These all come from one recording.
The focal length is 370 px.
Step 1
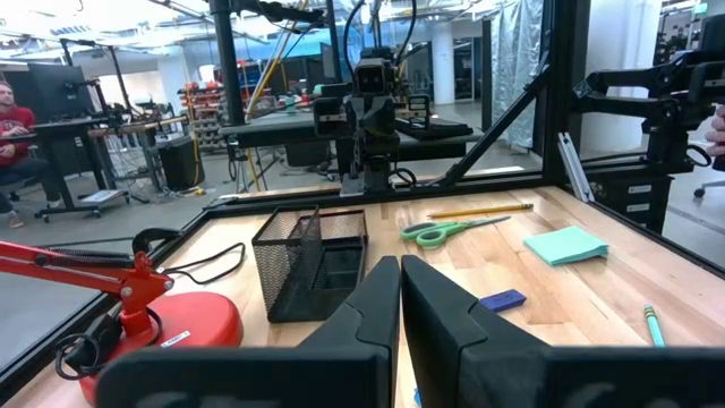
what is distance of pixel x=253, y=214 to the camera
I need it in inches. roughly 26.7 inches
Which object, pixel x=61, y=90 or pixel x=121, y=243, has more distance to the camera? pixel x=61, y=90
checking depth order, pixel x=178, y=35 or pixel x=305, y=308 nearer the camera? pixel x=305, y=308
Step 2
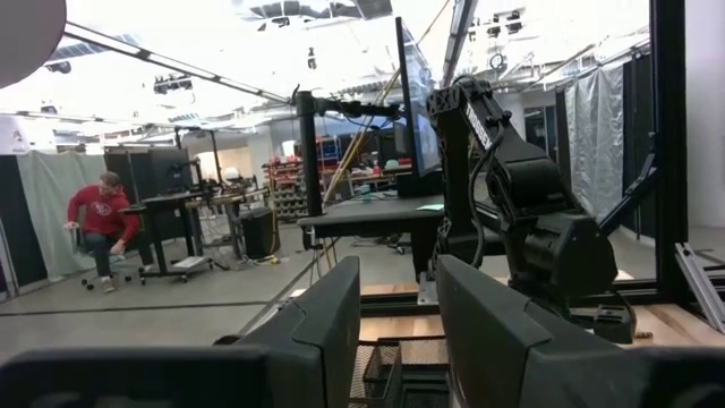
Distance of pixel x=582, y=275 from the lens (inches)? roughly 13.5 inches
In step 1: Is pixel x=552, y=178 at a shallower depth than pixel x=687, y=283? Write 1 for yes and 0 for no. 0
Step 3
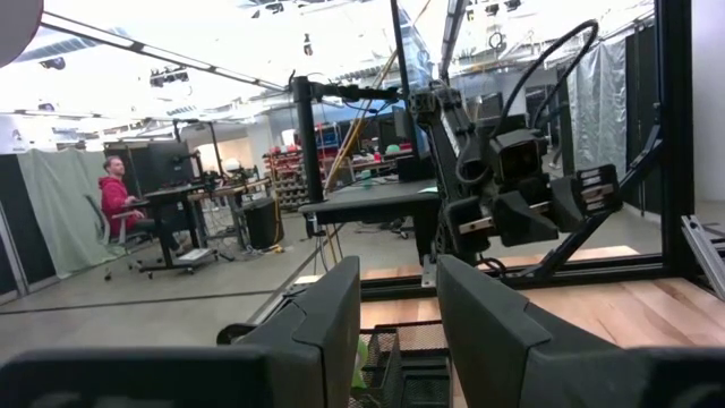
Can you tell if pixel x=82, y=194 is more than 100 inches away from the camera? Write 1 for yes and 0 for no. 1
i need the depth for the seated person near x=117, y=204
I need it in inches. roughly 176.1 inches
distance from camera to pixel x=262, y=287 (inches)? roughly 130.9 inches
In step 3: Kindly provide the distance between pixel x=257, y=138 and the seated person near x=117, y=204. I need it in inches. roughly 76.5 inches
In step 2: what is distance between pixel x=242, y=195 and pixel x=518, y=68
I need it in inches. roughly 152.4 inches
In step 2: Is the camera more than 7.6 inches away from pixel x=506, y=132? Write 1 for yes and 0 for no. 1
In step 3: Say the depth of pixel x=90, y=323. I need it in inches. roughly 122.9 inches
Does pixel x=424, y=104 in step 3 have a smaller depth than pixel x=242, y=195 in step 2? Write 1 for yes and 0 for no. 1
